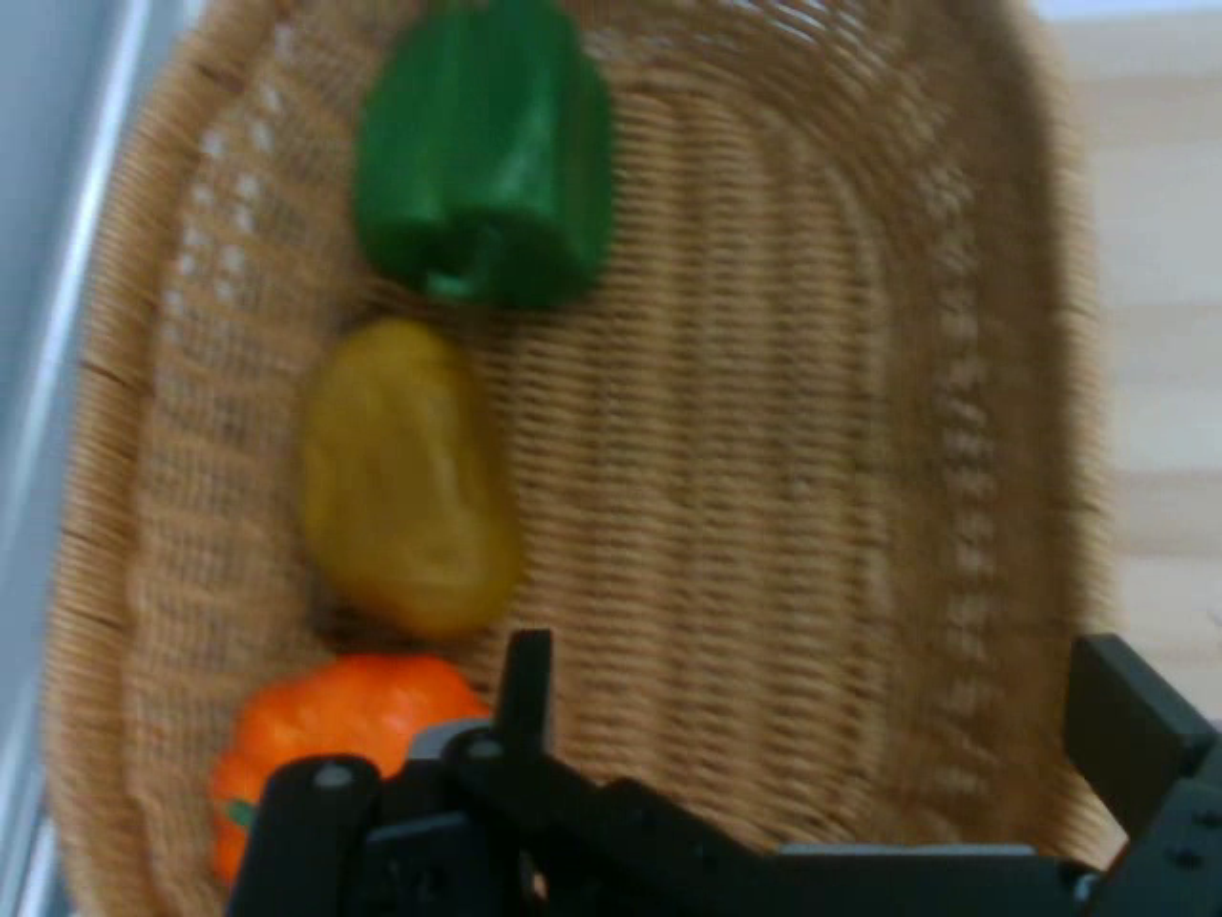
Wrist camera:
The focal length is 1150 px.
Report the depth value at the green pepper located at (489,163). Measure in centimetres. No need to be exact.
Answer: Somewhere near 31 centimetres.
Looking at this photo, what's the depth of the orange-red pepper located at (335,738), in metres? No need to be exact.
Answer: Its depth is about 0.31 metres.
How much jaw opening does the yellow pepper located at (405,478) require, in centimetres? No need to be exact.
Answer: 6 centimetres
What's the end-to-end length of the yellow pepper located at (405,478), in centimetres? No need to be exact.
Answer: It comes to about 9 centimetres.
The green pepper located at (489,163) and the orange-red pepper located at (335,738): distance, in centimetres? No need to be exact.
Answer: ~16 centimetres
